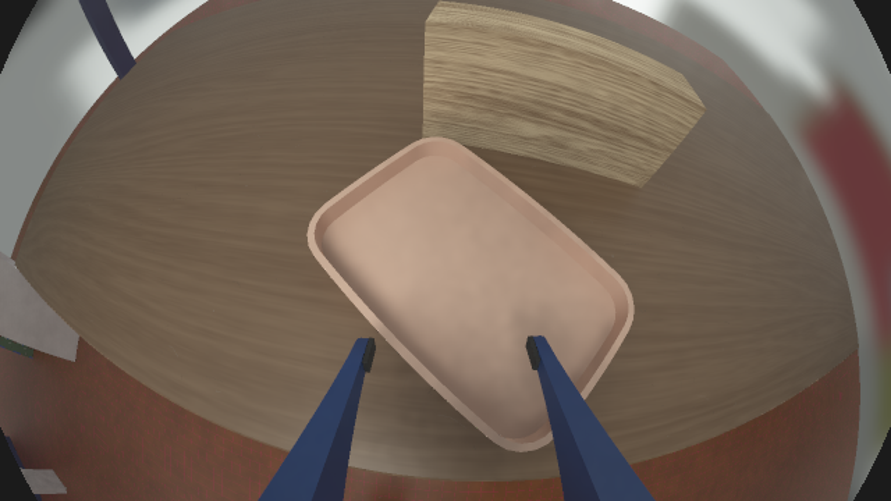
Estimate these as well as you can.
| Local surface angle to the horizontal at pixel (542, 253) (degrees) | 0 degrees |
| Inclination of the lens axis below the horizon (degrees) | 64 degrees |
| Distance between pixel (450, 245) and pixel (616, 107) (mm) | 156 millimetres |
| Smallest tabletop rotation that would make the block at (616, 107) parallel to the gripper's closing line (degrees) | 9 degrees |
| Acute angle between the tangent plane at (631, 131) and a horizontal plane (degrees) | 90 degrees |
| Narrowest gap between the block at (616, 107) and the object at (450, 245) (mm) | 15 millimetres |
